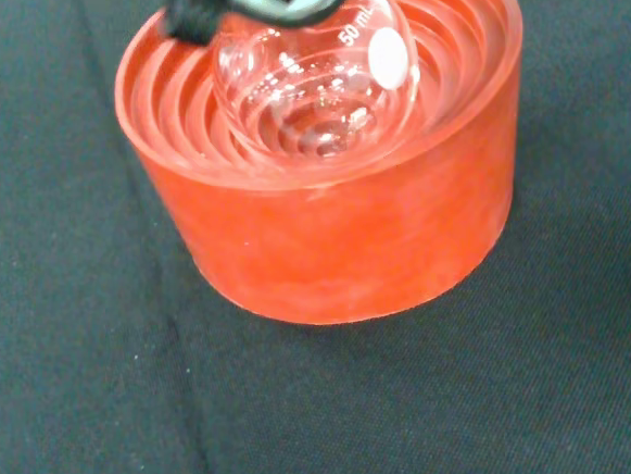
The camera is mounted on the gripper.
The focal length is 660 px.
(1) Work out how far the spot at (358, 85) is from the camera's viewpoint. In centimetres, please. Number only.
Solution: 15.4
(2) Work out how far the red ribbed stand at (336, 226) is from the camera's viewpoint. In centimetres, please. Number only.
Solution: 13.4
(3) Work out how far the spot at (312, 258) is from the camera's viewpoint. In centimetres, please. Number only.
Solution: 14.2
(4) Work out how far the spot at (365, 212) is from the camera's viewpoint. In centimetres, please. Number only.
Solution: 13.2
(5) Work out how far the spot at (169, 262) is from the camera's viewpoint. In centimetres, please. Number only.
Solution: 18.5
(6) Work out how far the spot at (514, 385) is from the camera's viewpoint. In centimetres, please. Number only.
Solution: 14.4
